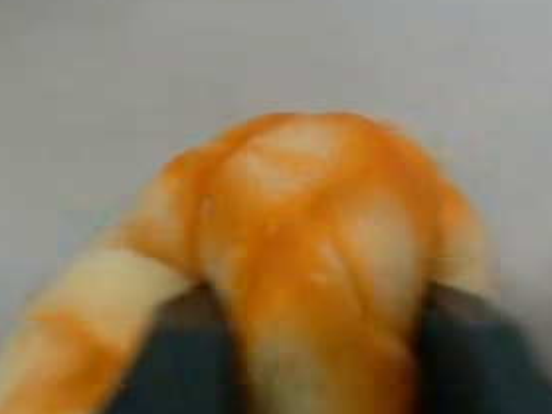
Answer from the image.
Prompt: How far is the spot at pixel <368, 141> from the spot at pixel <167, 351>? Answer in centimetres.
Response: about 3.8 centimetres

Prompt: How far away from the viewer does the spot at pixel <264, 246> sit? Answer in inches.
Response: about 3.3 inches

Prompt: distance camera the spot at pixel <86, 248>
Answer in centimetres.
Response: about 12.4 centimetres

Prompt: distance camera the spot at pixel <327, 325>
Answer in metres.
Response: about 0.076 metres

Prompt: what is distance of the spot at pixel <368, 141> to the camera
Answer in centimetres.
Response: about 9.6 centimetres

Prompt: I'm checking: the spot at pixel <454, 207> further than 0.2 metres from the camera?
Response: no

